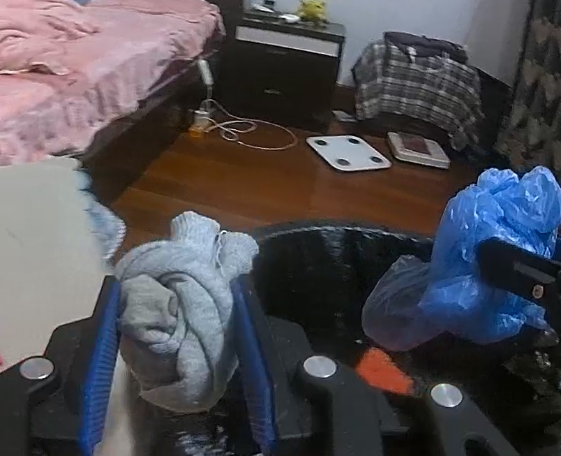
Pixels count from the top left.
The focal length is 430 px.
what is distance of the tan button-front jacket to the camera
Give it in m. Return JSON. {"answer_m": null}
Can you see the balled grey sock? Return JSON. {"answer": true}
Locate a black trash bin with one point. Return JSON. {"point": [323, 260]}
